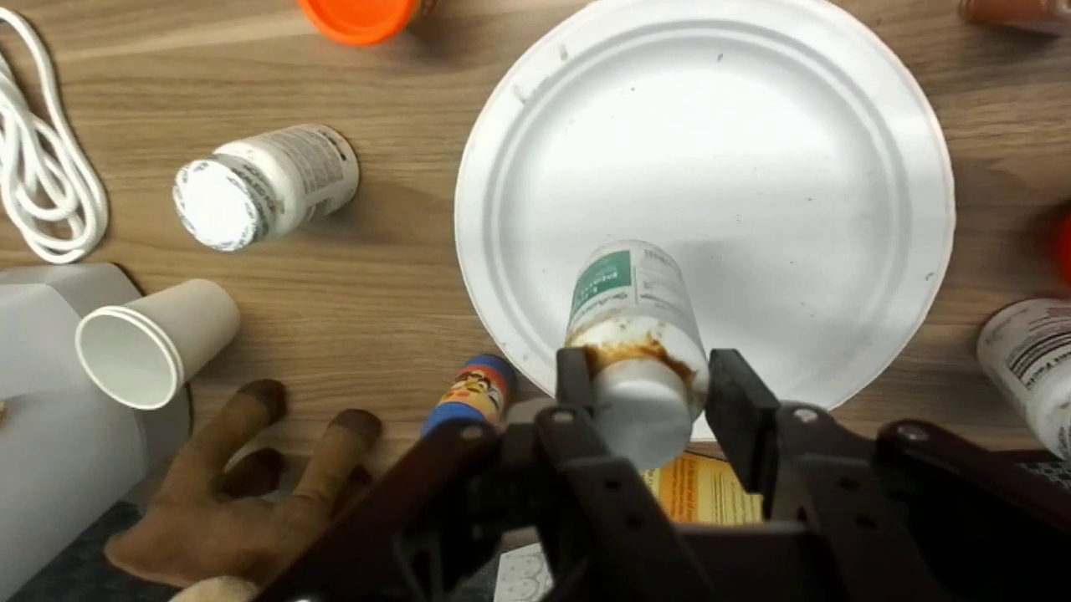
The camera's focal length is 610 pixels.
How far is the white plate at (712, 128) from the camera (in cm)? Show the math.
Physical size ≈ 21.2 cm
Opposite edges: (458, 183), (954, 211)
Size in the image = √((954 - 458)² + (211 - 183)²) = 497 px
Distance from the camera = focal length · physical size / size in the image = 610 · 21.2 / 497 = 26.0 cm
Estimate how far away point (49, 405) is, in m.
0.325
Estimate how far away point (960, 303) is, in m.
0.281
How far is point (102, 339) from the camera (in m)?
0.340
